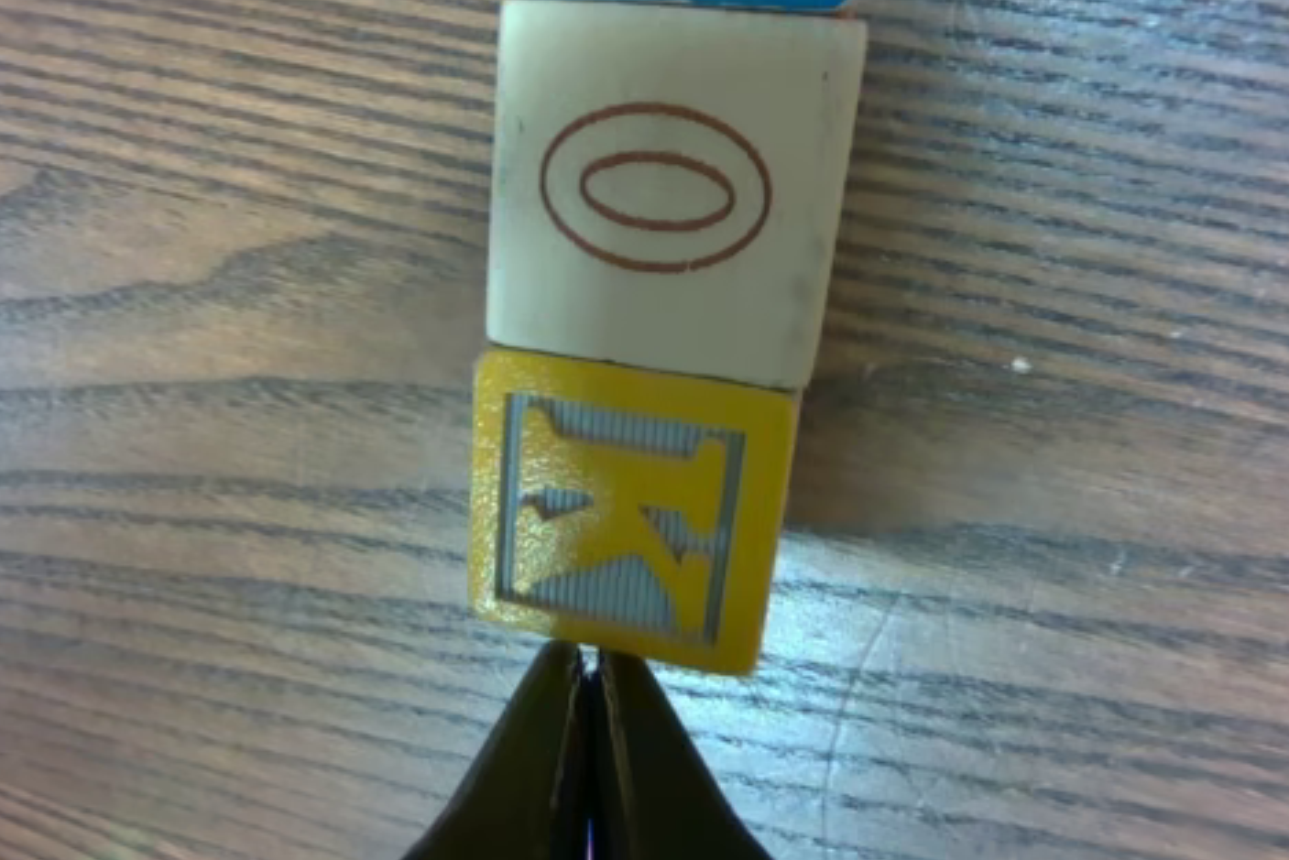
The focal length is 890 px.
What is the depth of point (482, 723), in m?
0.136
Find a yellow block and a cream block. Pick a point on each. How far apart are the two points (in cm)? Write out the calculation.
Yellow block: at (628, 454), depth ≈ 8.2 cm
Cream block: at (677, 108), depth ≈ 7.1 cm
Difference in the image plane ≈ 2.9 cm
Depth difference = 8.2 − 7.1 = 1.1 cm
Straight-line distance = √(difference in the image plane² + depth difference²) = √(2.9² + 1.1²) = 3.1 cm
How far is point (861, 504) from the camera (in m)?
0.110
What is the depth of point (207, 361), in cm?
13.0
